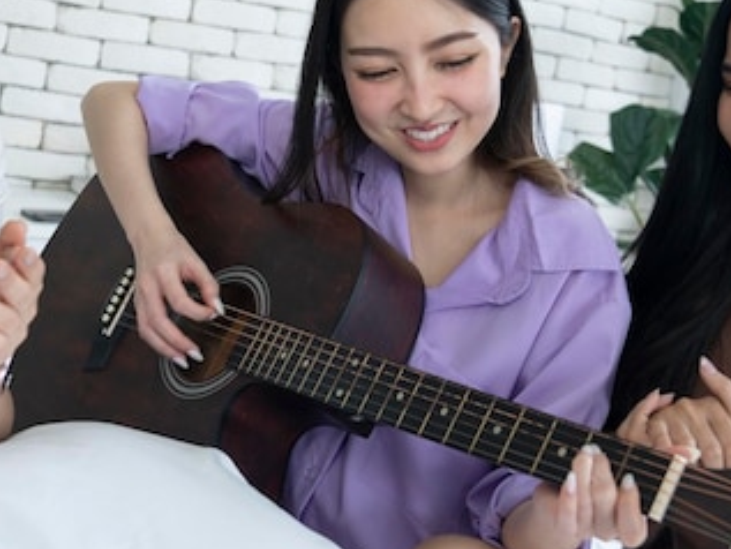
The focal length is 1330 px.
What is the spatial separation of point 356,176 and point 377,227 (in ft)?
0.31

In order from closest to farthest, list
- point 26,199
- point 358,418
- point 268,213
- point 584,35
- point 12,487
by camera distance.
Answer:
point 12,487
point 358,418
point 268,213
point 26,199
point 584,35

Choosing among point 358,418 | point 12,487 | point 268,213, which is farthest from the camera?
point 268,213

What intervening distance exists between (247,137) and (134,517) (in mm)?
927

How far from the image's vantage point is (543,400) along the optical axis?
157 cm

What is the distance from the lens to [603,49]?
4201mm

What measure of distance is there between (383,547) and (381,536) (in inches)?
0.6

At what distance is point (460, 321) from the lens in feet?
5.58

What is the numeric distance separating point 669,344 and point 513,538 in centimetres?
36

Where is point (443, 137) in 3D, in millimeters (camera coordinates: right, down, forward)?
(98, -172, 1654)

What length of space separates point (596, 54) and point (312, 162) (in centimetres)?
255

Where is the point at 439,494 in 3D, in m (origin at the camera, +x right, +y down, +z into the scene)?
(0.09, 0.27, 1.64)

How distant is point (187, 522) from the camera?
115cm

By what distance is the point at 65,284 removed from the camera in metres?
1.97

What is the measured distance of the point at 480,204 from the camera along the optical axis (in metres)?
1.80

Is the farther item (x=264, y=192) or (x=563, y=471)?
(x=264, y=192)

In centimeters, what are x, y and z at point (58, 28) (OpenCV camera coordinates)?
(-77, -61, 333)

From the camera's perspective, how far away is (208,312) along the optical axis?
1713 mm

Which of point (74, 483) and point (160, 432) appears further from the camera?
point (160, 432)

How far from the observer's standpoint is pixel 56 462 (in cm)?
116

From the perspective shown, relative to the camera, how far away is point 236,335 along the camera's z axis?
168 centimetres

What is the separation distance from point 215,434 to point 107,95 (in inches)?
25.6

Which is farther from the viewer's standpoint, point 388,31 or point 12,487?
point 388,31
